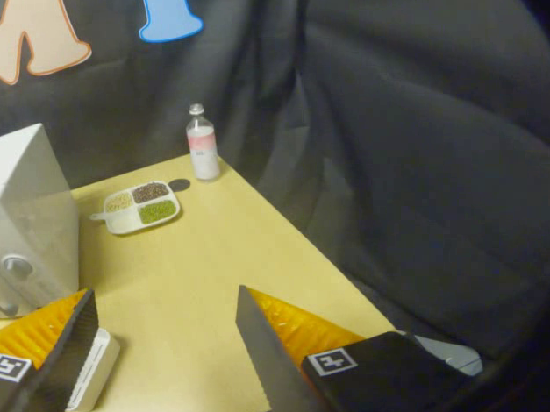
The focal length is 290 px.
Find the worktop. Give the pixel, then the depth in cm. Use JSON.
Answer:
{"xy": [197, 294], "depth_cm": 39.0}

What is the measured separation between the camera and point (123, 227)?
0.49 m

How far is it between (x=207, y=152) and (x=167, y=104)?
0.635 feet

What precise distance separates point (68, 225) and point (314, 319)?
18.80 inches

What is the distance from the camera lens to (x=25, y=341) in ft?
0.20

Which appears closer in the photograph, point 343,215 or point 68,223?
point 68,223

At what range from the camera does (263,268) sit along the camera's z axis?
1.435 ft

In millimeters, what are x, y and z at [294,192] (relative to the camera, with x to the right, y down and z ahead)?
(72, -54, 1030)

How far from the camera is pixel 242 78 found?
697 millimetres

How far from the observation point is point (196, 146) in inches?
22.71

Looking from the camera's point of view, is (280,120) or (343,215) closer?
(280,120)

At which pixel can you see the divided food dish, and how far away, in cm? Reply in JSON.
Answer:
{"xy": [138, 205], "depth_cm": 54.6}

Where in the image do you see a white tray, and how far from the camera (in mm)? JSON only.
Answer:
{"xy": [94, 372], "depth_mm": 222}

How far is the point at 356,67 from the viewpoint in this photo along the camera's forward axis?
0.69m

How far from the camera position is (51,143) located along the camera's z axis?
49.4 cm

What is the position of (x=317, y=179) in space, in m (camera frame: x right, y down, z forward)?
(0.162, -0.105, 1.031)

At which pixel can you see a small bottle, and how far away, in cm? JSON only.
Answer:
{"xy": [203, 145], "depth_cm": 57.7}

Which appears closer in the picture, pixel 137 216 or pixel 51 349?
pixel 51 349

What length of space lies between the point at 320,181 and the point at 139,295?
2.629 ft

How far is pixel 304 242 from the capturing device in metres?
0.48

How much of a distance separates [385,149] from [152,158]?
2.211 feet
